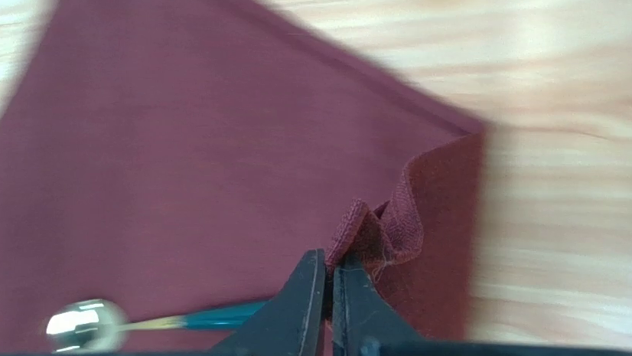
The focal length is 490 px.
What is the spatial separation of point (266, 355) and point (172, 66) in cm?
28.8

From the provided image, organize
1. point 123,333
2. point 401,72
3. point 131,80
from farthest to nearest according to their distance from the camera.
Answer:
1. point 131,80
2. point 123,333
3. point 401,72

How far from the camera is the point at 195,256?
11.96 inches

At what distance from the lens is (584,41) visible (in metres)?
0.228

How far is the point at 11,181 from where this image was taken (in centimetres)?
38.6

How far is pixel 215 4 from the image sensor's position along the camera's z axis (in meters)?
0.321

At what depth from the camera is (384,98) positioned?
265 millimetres

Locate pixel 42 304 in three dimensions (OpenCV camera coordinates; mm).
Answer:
(-200, 92, 357)

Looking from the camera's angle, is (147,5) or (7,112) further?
(7,112)

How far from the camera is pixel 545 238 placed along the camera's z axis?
224 mm

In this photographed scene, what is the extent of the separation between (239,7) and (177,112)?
0.253ft

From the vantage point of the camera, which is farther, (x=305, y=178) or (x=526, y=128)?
(x=305, y=178)

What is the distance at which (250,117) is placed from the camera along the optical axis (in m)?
0.300

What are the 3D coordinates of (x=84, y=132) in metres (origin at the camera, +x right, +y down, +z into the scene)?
(-0.166, -0.032, 0.358)

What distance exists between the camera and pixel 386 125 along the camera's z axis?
0.864ft

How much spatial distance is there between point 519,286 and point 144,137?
9.77 inches

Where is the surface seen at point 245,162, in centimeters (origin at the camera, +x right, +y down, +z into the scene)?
(-4.2, -0.9, 29.7)

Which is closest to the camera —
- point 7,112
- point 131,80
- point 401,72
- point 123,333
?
point 401,72

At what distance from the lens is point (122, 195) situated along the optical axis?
1.103 feet

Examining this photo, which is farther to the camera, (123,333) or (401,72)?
(123,333)

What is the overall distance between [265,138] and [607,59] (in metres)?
0.179

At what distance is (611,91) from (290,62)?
167 mm

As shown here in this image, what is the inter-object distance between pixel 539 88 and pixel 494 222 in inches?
2.63
